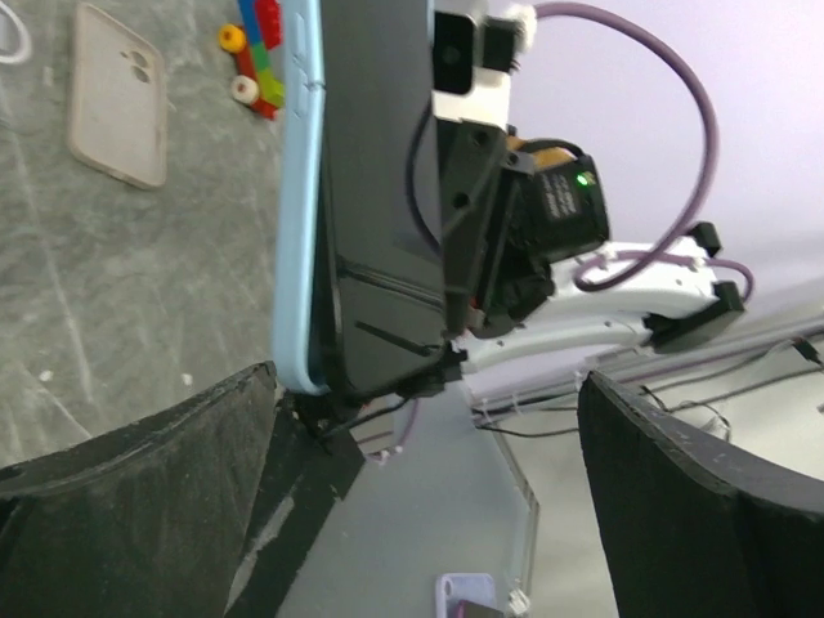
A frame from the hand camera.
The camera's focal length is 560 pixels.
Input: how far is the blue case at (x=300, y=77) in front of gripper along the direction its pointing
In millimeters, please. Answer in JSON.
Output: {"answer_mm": 57}
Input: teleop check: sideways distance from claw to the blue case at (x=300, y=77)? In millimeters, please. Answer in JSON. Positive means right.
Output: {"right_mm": -33}
